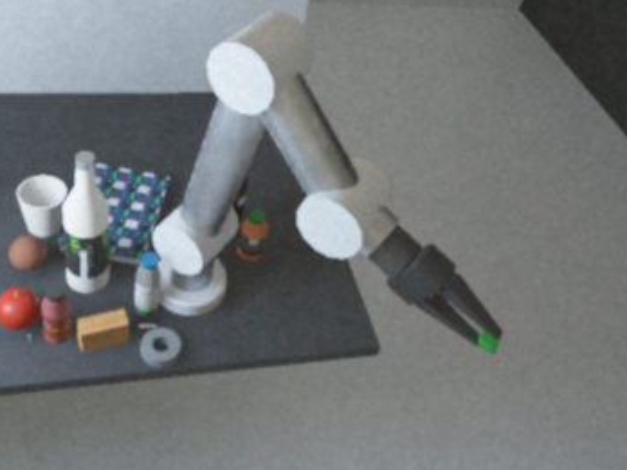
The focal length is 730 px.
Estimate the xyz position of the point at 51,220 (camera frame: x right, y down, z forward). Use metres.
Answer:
(-0.502, -0.029, 1.375)

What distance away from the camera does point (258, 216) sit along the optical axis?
4.620 feet

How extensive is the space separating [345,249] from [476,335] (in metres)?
0.242

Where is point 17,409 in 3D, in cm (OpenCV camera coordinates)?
(-86.4, 50.7, 212.5)

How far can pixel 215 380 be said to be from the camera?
2322 millimetres

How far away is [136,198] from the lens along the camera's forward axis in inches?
58.95

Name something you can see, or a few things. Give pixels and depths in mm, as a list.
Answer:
- ball (27, 253): 1301 mm
- bottle (253, 236): 1420 mm

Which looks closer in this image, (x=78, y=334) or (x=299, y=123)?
(x=299, y=123)

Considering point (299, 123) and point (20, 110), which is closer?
point (299, 123)

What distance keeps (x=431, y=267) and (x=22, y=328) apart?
2.308 feet

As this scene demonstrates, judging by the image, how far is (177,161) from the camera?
5.345 ft

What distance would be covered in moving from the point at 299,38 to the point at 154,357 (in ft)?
1.997

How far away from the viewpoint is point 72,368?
123.1 cm

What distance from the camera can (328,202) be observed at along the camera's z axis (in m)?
1.016

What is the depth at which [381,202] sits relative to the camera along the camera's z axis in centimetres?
106.5

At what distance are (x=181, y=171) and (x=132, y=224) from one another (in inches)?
8.26

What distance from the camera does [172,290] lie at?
1.338 meters
